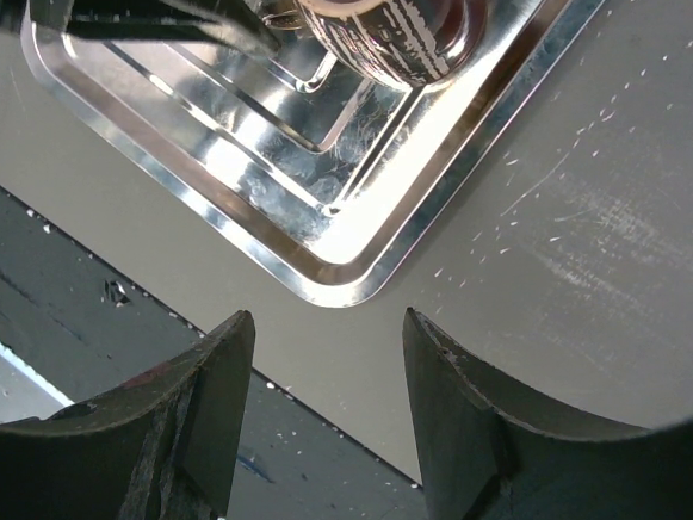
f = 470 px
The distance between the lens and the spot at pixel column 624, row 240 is 203mm.
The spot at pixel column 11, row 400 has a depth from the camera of 363mm.
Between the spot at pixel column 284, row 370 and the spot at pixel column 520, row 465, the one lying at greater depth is the spot at pixel column 284, row 370.
